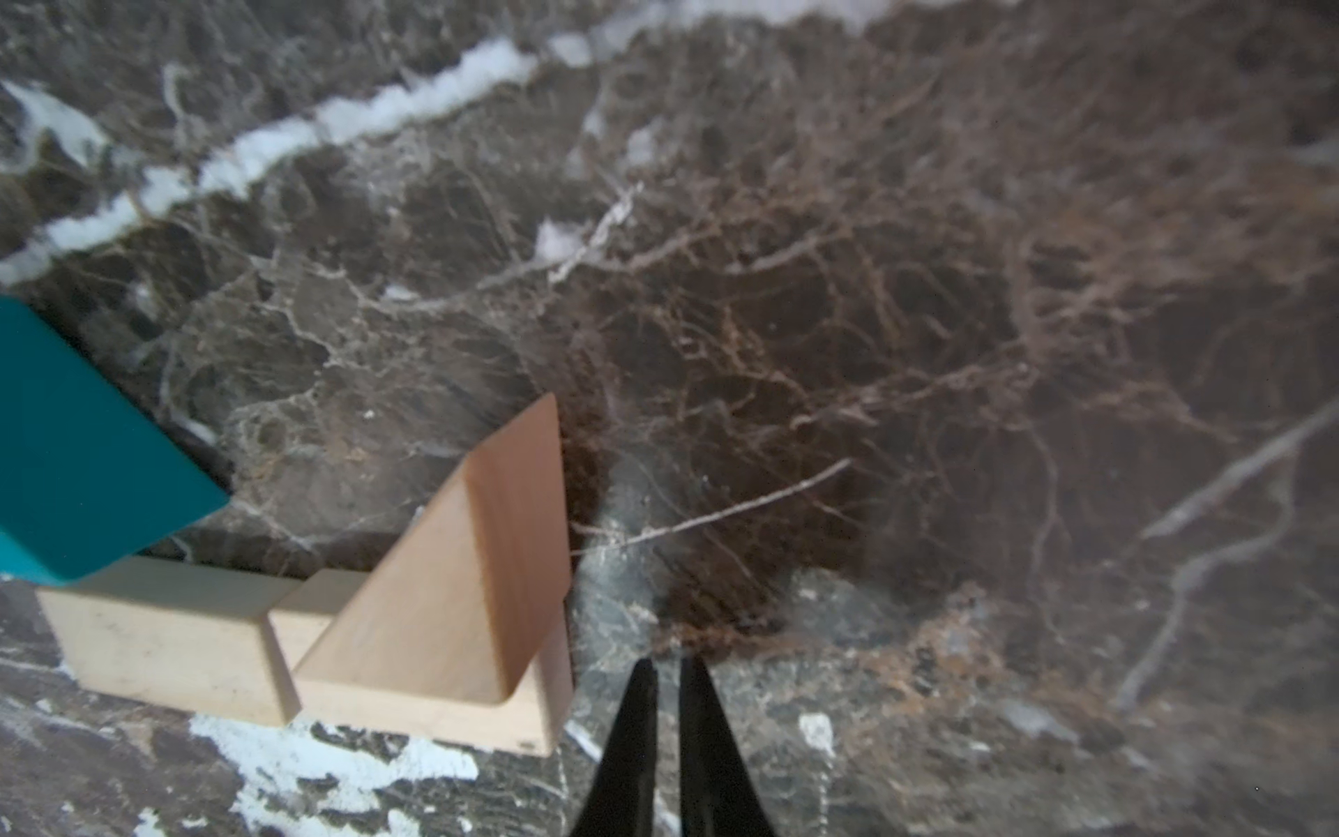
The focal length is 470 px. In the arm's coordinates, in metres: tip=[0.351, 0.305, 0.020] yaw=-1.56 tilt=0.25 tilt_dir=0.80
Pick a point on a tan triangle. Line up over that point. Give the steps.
Tan triangle: pixel (450, 602)
Spot straight below the gripper: (674, 655)
Offset right in the picture ≈ -0.029 m
Offset up in the picture ≈ 0.032 m
Picture right, in the arm's axes = (cos(yaw), sin(yaw)) = (cos(-1.56), sin(-1.56)) = (0.011, -1.000)
Picture up, in the arm's axes = (-sin(yaw), cos(yaw)) = (1.000, 0.011)
Move = offset right * picture right + offset up * picture up = -0.029 * (0.011, -1.000) + 0.032 * (1.000, 0.011) = (0.032, 0.029) m
New position = tip + move = (0.351, 0.305) + (0.032, 0.029) = (0.383, 0.334) m
Length of the move = sqrt(0.032^2 + 0.029^2) = 0.043 m
Lined up to begin with (within 0.02 m)? 0.043 >= 0.02, so no
